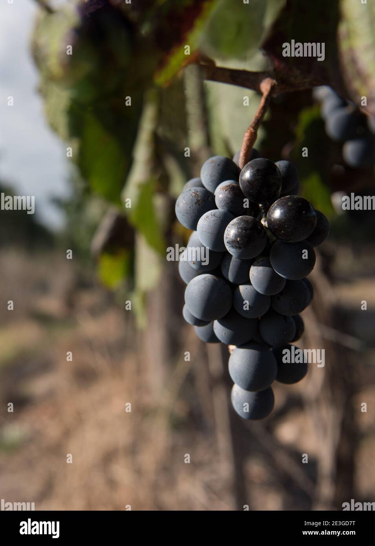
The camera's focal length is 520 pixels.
What depth would a depth sensor at the camera report for the dark purple grape at 253,367 (millimeters)? Answer in JSON.
Answer:
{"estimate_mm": 172}
Can you tell if the brown vine branch at 258,79 is closer to the camera than the spot at pixel 180,105? Answer in JSON.
Answer:
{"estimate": true}
Estimate the camera's range to the grape stem. Give it in millimeters. Answer in JSON.
Answer:
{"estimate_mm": 164}
Distance of the spot at pixel 227,92 from the lens (millimeters)? Answer in JSON.
Answer:
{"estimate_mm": 253}
Compute the norm of the vector from the bunch of grapes at 250,270 to the dark purple grape at 253,367. Give it in millimeters. Answer in JSON.
Answer:
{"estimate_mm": 32}
